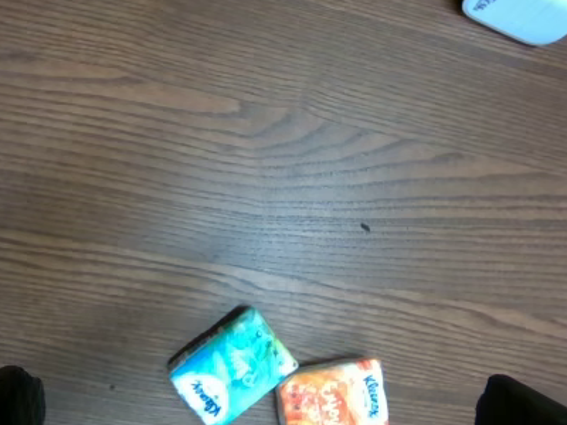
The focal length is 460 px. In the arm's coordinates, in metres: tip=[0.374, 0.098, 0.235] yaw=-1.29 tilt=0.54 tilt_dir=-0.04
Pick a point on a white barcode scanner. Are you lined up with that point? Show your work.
White barcode scanner: at (529, 6)
Going straight down, the gripper lands at: (193, 296)
Offset right in the image ≈ 0.246 m
Offset up in the image ≈ 0.218 m
Image right, in the arm's axes = (cos(yaw), sin(yaw)) = (cos(-1.29), sin(-1.29)) = (0.277, -0.961)
Image up, in the arm's axes = (-sin(yaw), cos(yaw)) = (0.961, 0.277)
Move = offset right * image right + offset up * image up = 0.246 * (0.277, -0.961) + 0.218 * (0.961, 0.277) = (0.278, -0.176) m
Goal = tip + move = (0.374, 0.098) + (0.278, -0.176) = (0.652, -0.078) m
Length of the move = sqrt(0.278^2 + (-0.176)^2) = 0.329 m
Lined up (within 0.02 m)? 0.329 >= 0.02, so no
